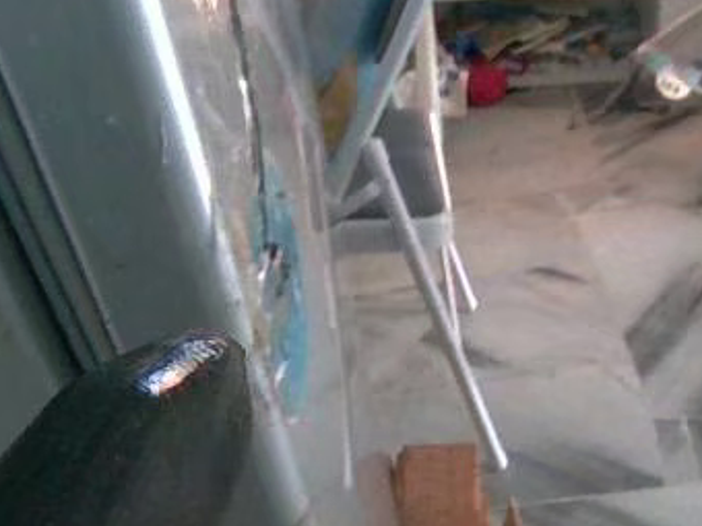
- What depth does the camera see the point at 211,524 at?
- 9 centimetres
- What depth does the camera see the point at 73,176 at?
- 16 centimetres
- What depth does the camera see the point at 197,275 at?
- 18 centimetres
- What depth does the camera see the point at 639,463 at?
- 107 centimetres
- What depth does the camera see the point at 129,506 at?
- 7 centimetres
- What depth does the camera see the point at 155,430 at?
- 8 centimetres
